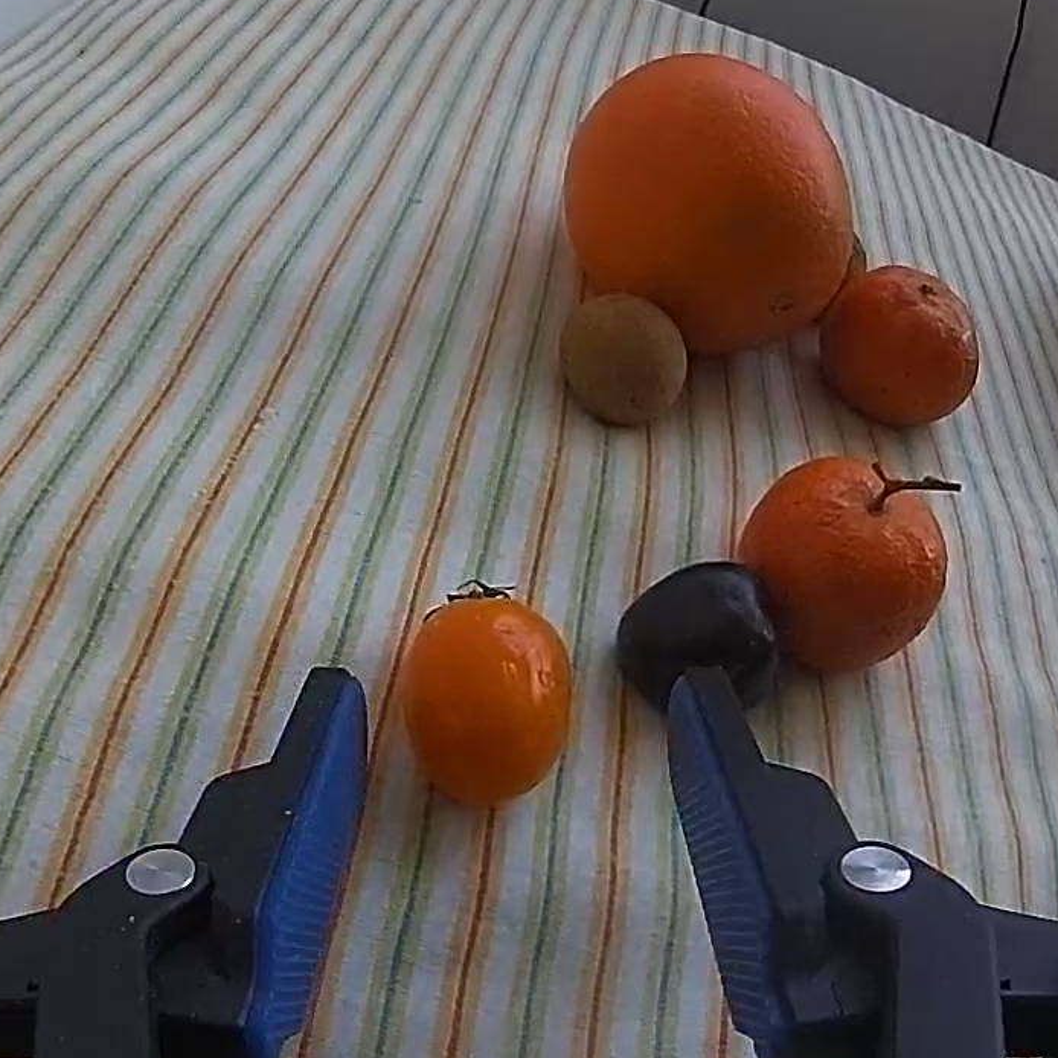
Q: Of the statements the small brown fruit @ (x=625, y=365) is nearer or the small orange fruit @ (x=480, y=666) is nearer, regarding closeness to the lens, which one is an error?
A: the small brown fruit is nearer
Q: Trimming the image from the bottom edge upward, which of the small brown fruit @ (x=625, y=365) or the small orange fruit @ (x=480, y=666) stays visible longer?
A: the small brown fruit
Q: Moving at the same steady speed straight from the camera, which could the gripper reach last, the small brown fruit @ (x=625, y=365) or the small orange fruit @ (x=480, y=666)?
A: the small brown fruit
